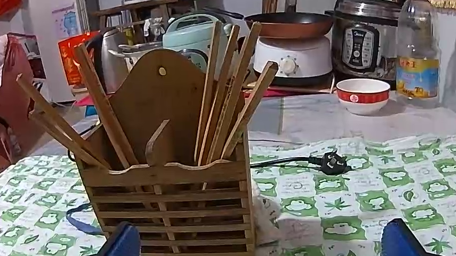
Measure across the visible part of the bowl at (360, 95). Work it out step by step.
Actual span ~ 11.0 cm
Opposite edges: (337, 96), (389, 96)
Span in the image = 389 - 337 = 52 px
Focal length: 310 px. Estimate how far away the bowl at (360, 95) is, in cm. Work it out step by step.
Depth = focal length * actual span / span in the image = 310 * 11.0 / 52 = 65.6 cm
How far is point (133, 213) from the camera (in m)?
0.25
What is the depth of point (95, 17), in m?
2.15
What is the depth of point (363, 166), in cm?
42.6
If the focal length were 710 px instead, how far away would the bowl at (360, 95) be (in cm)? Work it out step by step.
Depth = focal length * actual span / span in the image = 710 * 11.0 / 52 = 150.2 cm
